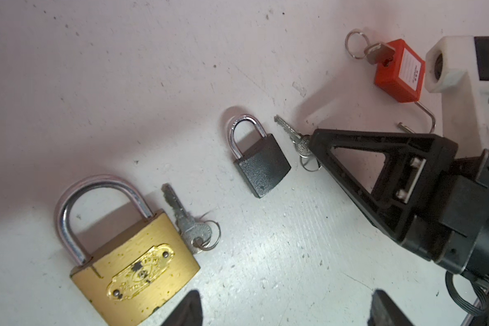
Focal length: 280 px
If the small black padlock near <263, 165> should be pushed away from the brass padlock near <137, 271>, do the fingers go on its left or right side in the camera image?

left

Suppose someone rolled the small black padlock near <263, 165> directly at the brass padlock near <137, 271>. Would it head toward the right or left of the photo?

left

